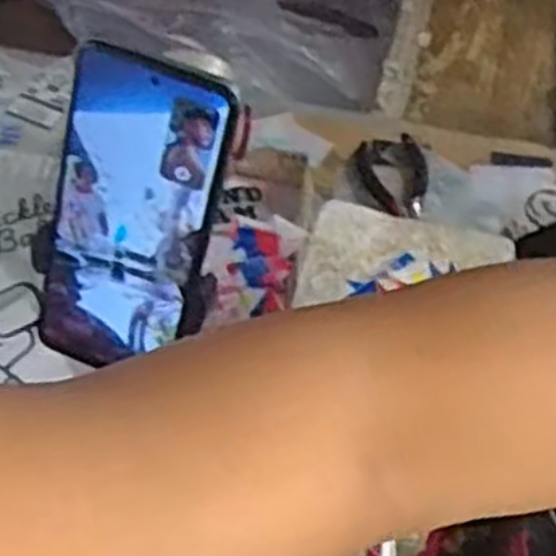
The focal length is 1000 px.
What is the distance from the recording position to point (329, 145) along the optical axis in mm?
898

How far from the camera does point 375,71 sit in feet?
3.327

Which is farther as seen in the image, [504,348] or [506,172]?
[506,172]

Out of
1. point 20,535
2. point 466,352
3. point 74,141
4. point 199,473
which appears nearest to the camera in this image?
point 20,535

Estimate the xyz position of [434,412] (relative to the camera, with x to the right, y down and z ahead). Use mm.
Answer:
(48, 42, 312)

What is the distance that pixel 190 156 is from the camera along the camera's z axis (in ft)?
1.404

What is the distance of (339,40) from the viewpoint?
3.470ft

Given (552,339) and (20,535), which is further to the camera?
(552,339)

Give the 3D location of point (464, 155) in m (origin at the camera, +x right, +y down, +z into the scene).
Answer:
(0.165, -0.110, 0.905)

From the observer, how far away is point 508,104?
0.978 meters

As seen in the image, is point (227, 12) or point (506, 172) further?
point (227, 12)

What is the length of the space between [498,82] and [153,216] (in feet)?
2.045

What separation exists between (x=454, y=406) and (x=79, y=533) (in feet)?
0.422

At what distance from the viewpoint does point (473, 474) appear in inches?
12.59

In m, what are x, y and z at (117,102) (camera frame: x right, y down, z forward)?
(-0.069, -0.075, 0.425)

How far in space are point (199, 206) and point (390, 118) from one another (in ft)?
1.717

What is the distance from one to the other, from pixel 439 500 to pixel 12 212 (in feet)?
1.962

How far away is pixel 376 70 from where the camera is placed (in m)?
1.015

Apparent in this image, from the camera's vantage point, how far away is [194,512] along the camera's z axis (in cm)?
26.4

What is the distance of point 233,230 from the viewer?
768 mm

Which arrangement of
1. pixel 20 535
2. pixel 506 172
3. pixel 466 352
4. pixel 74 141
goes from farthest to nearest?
pixel 506 172 → pixel 74 141 → pixel 466 352 → pixel 20 535

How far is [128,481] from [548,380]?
0.144 metres

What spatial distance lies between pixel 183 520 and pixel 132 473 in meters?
0.019
